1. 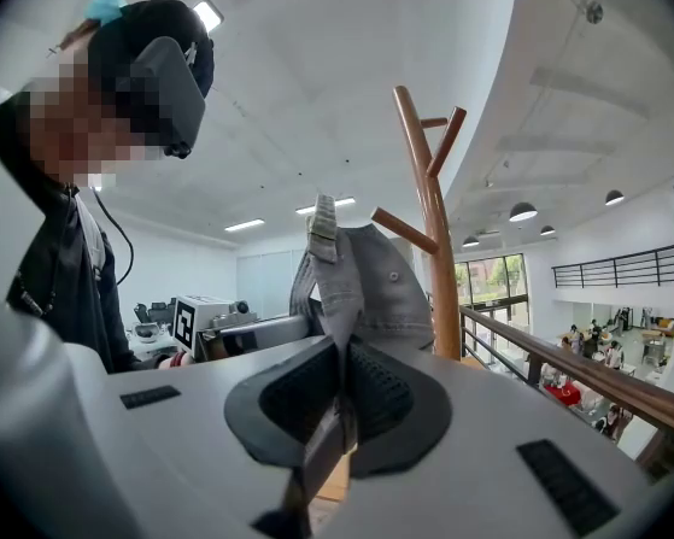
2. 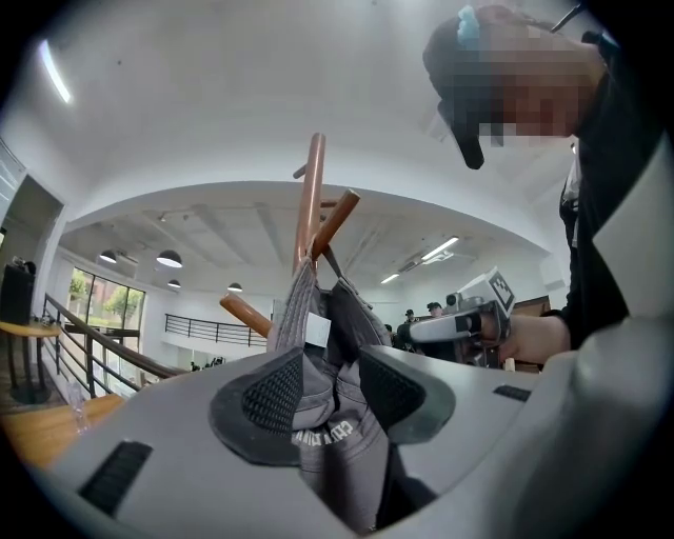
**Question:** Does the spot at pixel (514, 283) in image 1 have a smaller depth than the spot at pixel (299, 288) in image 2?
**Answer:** no

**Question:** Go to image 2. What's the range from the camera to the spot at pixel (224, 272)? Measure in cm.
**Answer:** 549

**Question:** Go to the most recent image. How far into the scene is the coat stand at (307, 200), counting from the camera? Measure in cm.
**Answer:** 23

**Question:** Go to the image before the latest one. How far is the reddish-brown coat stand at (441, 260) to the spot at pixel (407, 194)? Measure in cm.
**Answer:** 428

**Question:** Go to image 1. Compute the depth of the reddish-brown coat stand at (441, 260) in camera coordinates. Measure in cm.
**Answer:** 20

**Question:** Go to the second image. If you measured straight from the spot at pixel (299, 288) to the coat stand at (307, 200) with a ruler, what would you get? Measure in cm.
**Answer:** 15

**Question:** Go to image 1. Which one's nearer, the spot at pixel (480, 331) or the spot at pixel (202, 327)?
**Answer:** spot at pixel (202, 327)

